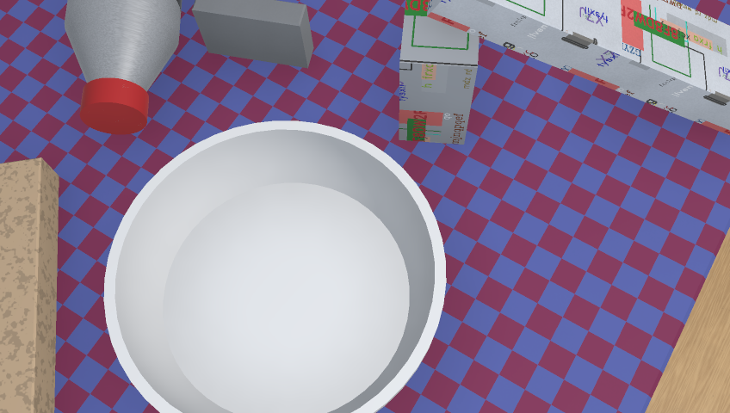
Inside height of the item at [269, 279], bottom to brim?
0.035 m

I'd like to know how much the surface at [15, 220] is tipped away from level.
0°

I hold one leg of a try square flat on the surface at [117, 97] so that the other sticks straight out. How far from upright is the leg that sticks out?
24°

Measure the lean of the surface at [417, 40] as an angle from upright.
90°

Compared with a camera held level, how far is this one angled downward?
67°

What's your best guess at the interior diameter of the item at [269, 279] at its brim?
0.130 m

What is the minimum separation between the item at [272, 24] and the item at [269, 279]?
0.054 m

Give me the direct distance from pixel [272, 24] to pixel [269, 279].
0.122 m

